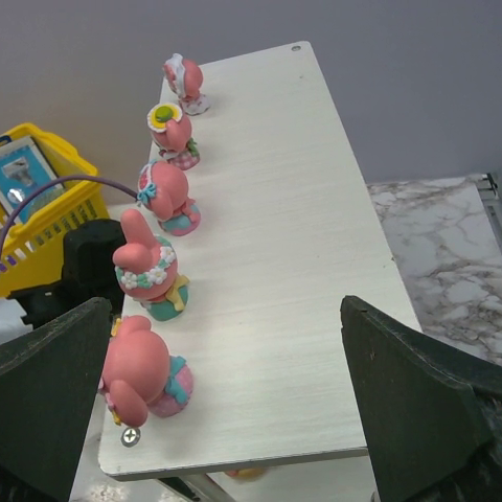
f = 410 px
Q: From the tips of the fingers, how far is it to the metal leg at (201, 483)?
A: Around 25.4cm, I'd say.
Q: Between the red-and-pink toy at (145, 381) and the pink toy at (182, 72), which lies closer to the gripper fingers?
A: Closer one's the red-and-pink toy.
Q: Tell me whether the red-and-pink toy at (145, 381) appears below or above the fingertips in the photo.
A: The red-and-pink toy at (145, 381) appears below the fingertips in the photo.
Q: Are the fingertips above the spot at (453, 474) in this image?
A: Yes.
